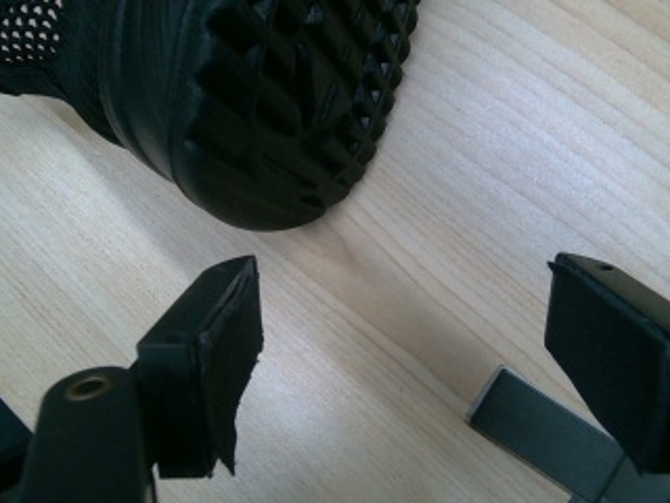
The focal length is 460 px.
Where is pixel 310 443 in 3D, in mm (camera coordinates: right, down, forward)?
(-8, 64, 152)

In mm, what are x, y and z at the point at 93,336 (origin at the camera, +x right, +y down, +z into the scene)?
(-86, 30, 168)

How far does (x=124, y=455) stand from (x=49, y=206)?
155 mm

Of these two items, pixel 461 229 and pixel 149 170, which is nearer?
pixel 461 229

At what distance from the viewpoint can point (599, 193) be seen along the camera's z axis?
149mm

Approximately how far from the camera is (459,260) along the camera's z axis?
0.153 m

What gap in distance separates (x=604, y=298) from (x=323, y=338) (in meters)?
0.097

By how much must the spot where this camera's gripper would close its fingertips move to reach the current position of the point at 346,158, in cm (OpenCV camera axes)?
(-1.3, -3.5, 2.8)

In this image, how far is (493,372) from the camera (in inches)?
5.77

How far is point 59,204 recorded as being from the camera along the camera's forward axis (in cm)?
17.7

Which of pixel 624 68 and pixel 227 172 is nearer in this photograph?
pixel 227 172

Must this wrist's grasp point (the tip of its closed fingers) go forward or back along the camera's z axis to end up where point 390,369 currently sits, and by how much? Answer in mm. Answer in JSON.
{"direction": "forward", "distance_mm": 40}

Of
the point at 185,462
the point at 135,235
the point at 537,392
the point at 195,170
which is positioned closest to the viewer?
the point at 185,462

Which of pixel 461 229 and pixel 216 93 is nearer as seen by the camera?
pixel 216 93

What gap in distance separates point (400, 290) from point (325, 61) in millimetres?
77

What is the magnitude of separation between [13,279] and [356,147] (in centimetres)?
13.7

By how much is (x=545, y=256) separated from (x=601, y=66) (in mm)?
71

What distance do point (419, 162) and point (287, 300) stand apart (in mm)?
67

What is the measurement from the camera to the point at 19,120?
0.605 feet

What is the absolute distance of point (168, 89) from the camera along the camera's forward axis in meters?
0.090

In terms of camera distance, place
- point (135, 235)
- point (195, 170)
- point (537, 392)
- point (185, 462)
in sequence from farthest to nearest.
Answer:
point (135, 235) → point (537, 392) → point (195, 170) → point (185, 462)

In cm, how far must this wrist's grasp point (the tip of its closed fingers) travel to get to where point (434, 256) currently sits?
4.6

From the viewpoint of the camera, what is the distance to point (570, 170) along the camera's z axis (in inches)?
5.94

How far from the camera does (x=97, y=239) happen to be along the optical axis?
0.568 feet

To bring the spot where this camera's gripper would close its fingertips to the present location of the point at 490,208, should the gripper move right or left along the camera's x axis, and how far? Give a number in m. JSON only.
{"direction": "right", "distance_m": 0.037}

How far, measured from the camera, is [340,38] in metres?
0.115

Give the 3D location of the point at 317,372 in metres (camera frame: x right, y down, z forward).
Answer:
(-0.006, 0.041, 0.155)
